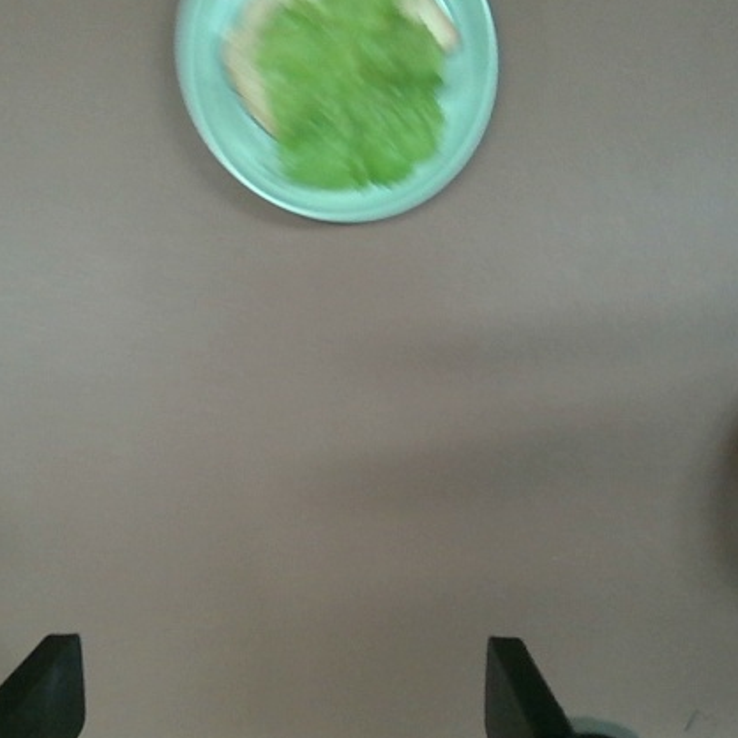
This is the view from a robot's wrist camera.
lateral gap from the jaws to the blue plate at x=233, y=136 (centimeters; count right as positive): -5
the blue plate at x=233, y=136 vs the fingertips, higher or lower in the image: higher
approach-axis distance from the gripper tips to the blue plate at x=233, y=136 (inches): 12
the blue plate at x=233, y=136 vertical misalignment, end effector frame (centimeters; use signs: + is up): 22
